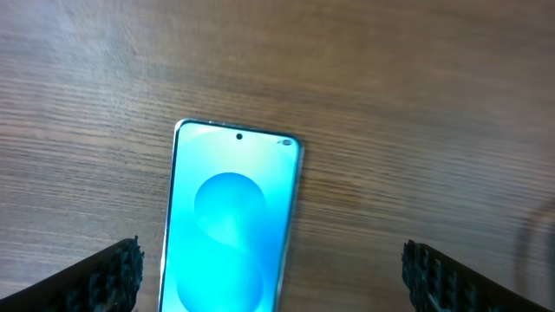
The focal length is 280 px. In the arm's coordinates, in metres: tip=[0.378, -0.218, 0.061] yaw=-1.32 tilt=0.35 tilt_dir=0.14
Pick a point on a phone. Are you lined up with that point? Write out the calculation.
Phone: pixel (236, 167)
Spot straight below the gripper: (271, 202)
Offset right in the picture ~ -0.020 m
Offset up in the picture ~ 0.020 m
Picture right, in the arm's axes = (cos(yaw), sin(yaw)) = (cos(-1.32), sin(-1.32)) = (0.248, -0.969)
Picture up, in the arm's axes = (-sin(yaw), cos(yaw)) = (0.969, 0.248)
Move = offset right * picture right + offset up * picture up = -0.020 * (0.248, -0.969) + 0.020 * (0.969, 0.248) = (0.014, 0.024) m
New position = tip + move = (0.378, -0.218) + (0.014, 0.024) = (0.392, -0.194) m
Distance to move = sqrt(0.014**2 + 0.024**2) = 0.028 m
Lined up (within 0.02 m)? 0.028 >= 0.02, so no
